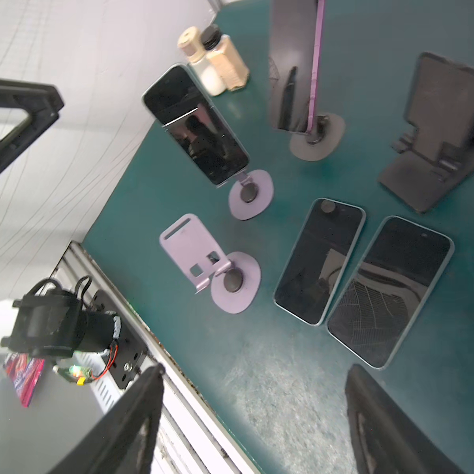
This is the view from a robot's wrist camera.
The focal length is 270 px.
Input: How much reach is still needed along the approach axis to get level with the slim silver-edged phone at x=407, y=255 (centimeters)? Leave out the unit.
Output: 18.4
Input: lateral delta fingertips to the slim silver-edged phone at x=407, y=255
[centimeters]
Output: right 16.9
